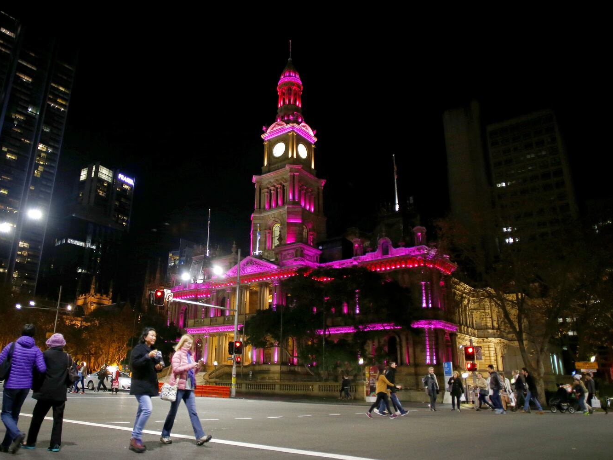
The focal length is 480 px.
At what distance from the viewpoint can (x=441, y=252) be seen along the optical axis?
3422 cm

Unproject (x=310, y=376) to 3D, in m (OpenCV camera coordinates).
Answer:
(0.41, 16.26, 53.35)

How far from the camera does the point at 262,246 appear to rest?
70797mm

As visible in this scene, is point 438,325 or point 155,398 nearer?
point 155,398

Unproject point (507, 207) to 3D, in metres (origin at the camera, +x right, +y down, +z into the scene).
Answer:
(13.29, -1.50, 31.79)

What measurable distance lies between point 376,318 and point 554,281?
19.0 m

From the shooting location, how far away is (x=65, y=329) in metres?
69.9

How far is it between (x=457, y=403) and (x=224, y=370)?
34717 mm

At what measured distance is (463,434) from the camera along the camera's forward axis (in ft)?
35.7

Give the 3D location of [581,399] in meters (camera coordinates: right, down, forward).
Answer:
(12.42, 7.66, 21.76)

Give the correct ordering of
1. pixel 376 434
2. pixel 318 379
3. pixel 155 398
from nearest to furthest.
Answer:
pixel 376 434, pixel 155 398, pixel 318 379

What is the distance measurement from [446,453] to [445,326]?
159ft

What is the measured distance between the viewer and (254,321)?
49.1m

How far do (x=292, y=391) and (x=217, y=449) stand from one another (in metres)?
30.0

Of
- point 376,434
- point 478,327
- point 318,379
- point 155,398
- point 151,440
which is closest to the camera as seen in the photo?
point 151,440

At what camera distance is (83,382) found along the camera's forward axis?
2925 cm

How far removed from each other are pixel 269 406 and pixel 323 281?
30420 millimetres

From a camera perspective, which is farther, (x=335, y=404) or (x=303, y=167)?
(x=303, y=167)

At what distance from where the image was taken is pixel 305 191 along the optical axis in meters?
72.5

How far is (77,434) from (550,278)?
31.0 metres

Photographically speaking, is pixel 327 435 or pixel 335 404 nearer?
pixel 327 435

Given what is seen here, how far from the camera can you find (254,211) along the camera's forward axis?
242 ft

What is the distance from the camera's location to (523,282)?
3029 centimetres
